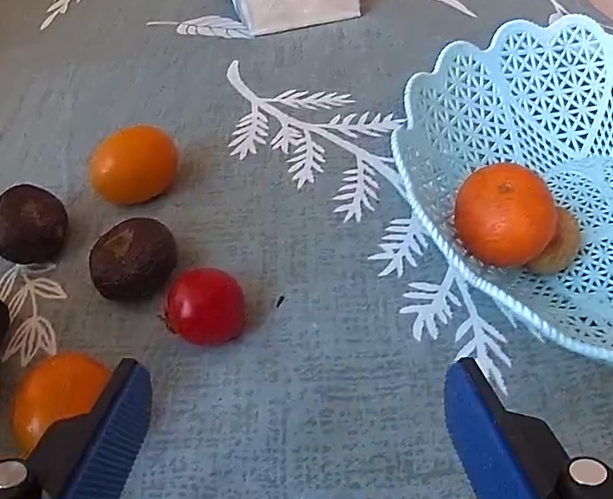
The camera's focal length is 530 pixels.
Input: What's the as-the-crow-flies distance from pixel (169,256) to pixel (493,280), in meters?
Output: Best guess: 0.125 m.
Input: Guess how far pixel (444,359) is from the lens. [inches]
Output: Maybe 7.3 in.
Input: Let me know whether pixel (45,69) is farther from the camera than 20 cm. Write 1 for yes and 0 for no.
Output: 1
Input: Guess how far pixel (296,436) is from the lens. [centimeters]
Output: 16.9 cm from the camera.
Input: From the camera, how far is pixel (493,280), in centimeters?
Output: It's 17.8 cm away.
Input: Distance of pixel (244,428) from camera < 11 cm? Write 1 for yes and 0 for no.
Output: 0
